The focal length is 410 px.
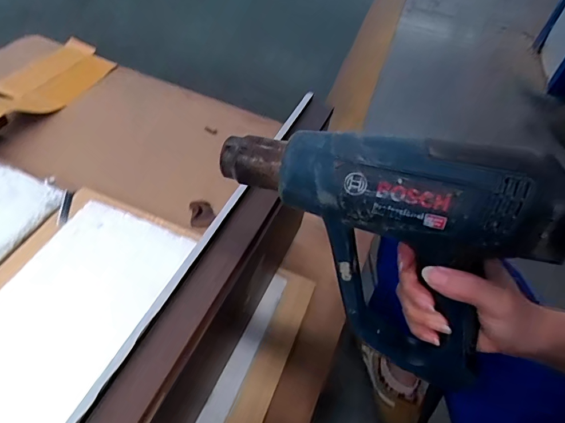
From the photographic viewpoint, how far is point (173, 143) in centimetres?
104.6

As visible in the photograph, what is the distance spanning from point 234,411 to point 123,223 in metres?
0.39

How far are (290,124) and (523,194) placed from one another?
46.1 cm

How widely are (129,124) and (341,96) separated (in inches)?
30.84

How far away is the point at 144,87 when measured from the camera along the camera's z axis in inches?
41.63

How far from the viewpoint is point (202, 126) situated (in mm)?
1030

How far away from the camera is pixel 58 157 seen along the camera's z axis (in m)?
0.97

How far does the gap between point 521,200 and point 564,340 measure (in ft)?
0.49

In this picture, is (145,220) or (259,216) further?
(145,220)

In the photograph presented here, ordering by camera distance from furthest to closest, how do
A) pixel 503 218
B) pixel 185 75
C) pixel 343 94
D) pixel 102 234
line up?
1. pixel 185 75
2. pixel 343 94
3. pixel 102 234
4. pixel 503 218

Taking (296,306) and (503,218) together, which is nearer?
(503,218)

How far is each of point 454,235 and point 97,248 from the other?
0.64 meters

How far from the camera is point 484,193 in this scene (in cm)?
26.0

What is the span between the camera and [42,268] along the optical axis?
68.3 cm

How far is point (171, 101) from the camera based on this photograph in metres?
1.03

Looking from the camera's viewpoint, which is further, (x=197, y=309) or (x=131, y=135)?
(x=131, y=135)

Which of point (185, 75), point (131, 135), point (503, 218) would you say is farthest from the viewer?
point (185, 75)

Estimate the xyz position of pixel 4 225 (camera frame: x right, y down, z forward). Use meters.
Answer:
(-0.559, 0.028, 0.786)

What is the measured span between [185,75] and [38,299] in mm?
1581

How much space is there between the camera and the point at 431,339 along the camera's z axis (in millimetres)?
319

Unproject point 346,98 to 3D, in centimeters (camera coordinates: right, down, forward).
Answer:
(22.2, -39.9, 147.3)

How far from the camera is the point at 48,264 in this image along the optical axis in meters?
0.69

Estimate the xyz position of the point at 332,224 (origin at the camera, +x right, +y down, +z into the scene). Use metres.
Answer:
(0.036, 0.010, 0.303)
